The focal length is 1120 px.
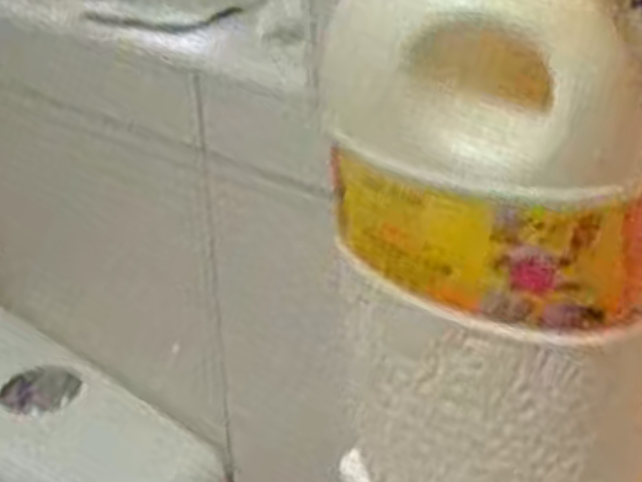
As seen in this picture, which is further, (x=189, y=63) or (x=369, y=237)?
(x=189, y=63)

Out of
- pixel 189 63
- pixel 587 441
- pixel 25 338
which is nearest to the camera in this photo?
pixel 587 441

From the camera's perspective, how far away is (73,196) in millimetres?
1054

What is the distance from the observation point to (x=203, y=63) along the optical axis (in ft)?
2.294

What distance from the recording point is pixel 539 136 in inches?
15.02

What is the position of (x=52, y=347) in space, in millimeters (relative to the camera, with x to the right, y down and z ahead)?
(-249, 100, 1031)

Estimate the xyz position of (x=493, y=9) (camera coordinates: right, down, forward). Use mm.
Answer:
(58, -78, 377)

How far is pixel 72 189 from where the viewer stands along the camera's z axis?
1051mm

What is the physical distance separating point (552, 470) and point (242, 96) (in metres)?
0.362

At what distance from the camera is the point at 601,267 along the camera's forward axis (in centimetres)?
39.6

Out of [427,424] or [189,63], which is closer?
[427,424]

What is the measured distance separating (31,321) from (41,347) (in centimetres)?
6.7

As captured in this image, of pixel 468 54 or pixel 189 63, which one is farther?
pixel 189 63

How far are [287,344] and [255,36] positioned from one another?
0.217m

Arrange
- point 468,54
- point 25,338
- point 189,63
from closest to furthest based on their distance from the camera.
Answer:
point 468,54 → point 189,63 → point 25,338

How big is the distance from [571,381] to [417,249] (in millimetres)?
71

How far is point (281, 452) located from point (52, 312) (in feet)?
1.117

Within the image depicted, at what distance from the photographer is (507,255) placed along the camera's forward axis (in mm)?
402

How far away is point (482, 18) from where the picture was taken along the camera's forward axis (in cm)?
37.8

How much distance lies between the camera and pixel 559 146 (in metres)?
0.382

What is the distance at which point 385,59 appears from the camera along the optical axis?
413 millimetres

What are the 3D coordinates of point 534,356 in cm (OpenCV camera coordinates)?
(7.6, 4.1, 41.6)

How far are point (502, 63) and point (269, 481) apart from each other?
503 mm
